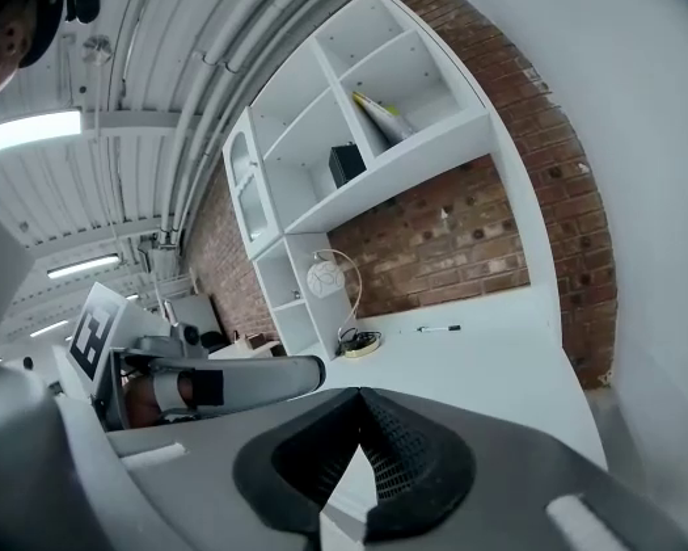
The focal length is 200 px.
1. How far are point (435, 333) and point (264, 291) from each other (inches)?
29.9
2. point (264, 291) further from lens than point (435, 333)
Return a boolean.
True
3. Point (486, 156) and point (497, 190): distance (inches)?
4.8
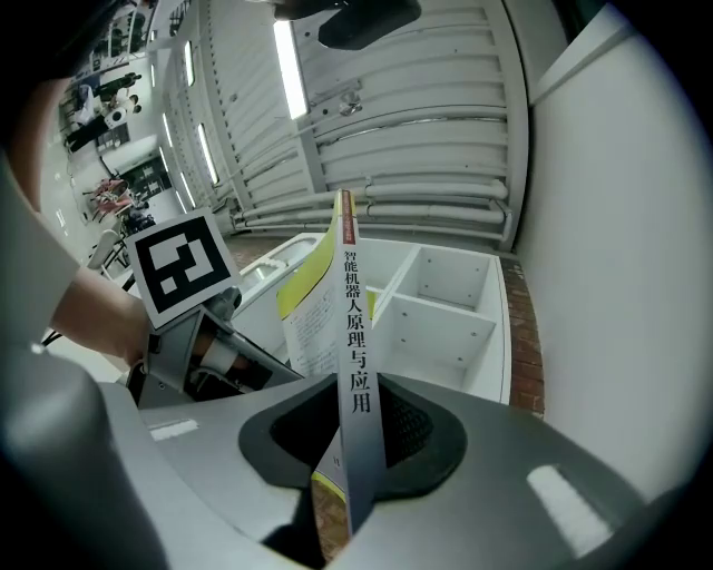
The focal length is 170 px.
4. How far are point (403, 223) and point (244, 354) from each other (inches)?
56.1
5. point (248, 252) further from lens than point (403, 223)
Return a boolean.
True
6. Point (412, 294) and point (248, 252): distance (inches)?
88.3
